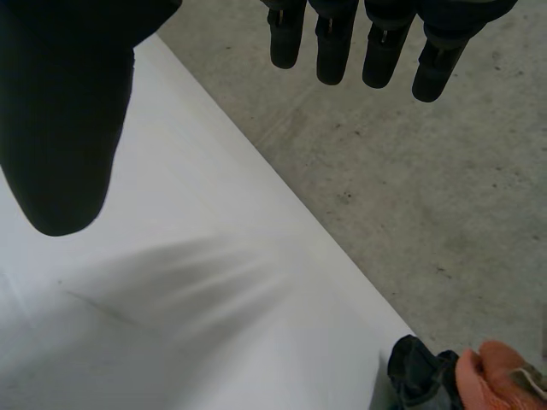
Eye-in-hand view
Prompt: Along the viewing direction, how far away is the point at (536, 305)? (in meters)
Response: 0.531m.

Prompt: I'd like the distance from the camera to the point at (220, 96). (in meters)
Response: 0.751m.

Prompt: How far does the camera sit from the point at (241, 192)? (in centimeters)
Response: 47.3cm.

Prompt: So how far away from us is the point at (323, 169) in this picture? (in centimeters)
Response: 66.3cm.

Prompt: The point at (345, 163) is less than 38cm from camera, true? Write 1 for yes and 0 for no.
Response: 0

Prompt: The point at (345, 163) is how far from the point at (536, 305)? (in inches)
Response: 15.2in.

